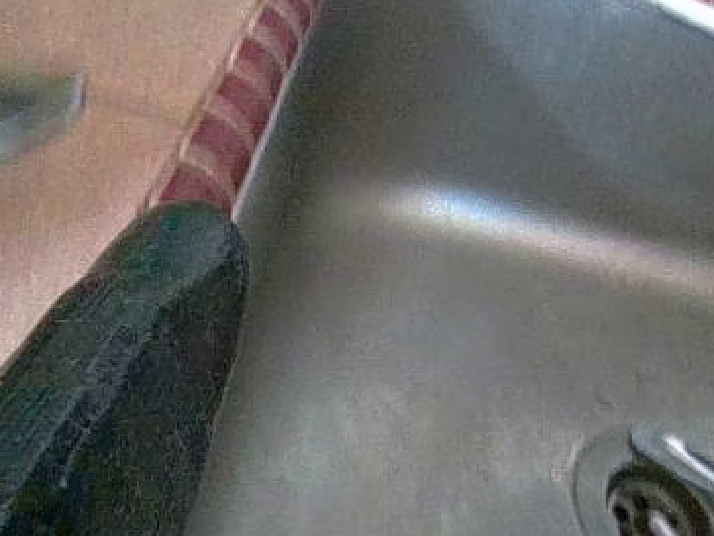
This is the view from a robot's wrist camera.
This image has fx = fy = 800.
[request] Which sits in front relative to the camera, the round drain near column 663, row 511 or point column 50, row 395?
A: the round drain near column 663, row 511 B: point column 50, row 395
[reply] B
[request] Point column 128, row 16 — depth?
A: 8 inches B: 13 inches
[reply] A
[request] Find the distance between point column 560, row 446 and the camera.
A: 53 inches B: 27 inches C: 106 inches D: 13 inches
[reply] D
[request] How far is point column 234, row 291 from where the picture was taken?
A: 2 inches B: 4 inches
[reply] B
[request] For this image, determine the depth of point column 153, row 413.
A: 5 inches B: 11 inches C: 3 inches D: 7 inches
[reply] C
[request] Along the optical axis, what's the offset from point column 118, row 28 to point column 675, row 381?
A: 7 inches B: 22 inches C: 12 inches D: 4 inches
[reply] A
